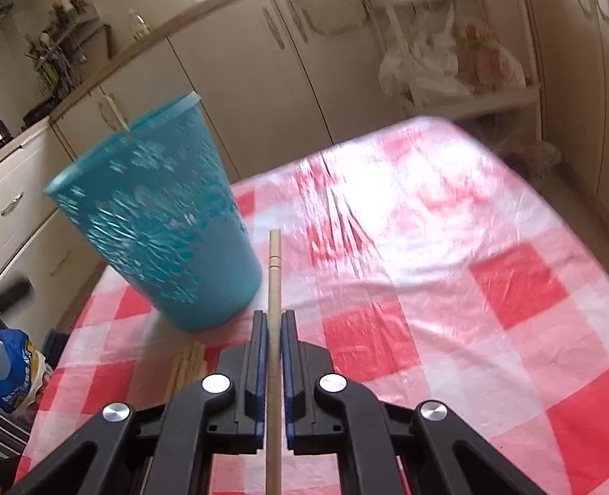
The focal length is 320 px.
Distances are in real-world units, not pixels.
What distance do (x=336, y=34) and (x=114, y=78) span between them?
2.654 feet

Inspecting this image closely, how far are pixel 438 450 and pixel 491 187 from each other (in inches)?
10.34

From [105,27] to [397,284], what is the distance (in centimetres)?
191.3

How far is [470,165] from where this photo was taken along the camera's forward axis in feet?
0.934

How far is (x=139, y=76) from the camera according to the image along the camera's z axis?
910 mm

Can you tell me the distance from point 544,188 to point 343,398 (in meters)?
0.967

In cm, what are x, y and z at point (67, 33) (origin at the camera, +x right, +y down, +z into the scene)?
(-124.0, -116.4, 106.6)

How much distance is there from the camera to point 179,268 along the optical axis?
0.675 ft

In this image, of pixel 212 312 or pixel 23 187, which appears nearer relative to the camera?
pixel 212 312

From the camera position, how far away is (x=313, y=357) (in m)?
0.091

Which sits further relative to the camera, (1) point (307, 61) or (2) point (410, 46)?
(1) point (307, 61)

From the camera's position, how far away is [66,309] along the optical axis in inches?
42.24

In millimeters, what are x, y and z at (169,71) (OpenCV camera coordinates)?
(-446, -600, 899)

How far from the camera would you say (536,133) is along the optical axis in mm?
664

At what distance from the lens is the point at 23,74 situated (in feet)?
3.909

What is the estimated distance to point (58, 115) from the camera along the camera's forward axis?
1.031m

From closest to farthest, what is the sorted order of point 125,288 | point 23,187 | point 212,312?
point 212,312 → point 125,288 → point 23,187

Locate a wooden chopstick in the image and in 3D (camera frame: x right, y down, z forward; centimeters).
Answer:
[272, 289], at (-1.4, 1.9, 13.9)
